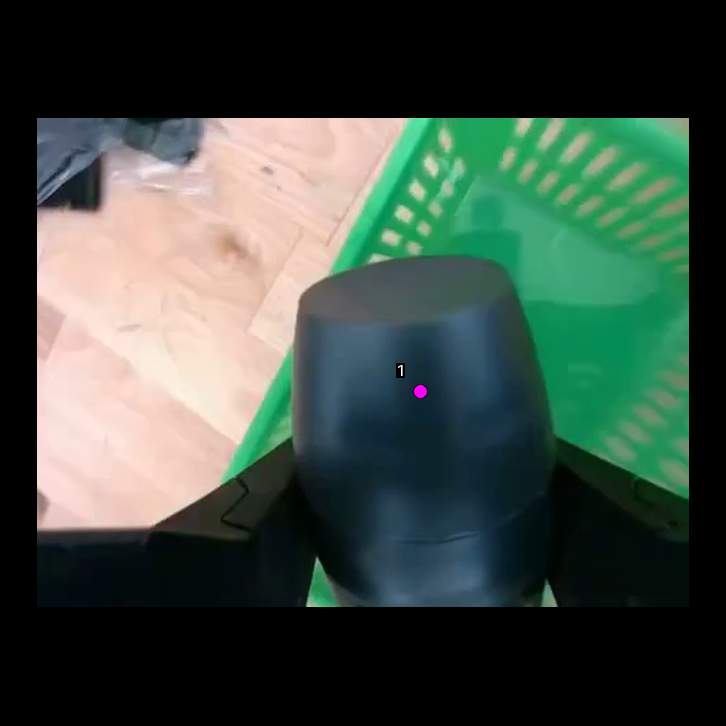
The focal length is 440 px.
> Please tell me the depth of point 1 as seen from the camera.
6.6 cm
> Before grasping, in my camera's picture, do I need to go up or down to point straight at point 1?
Up
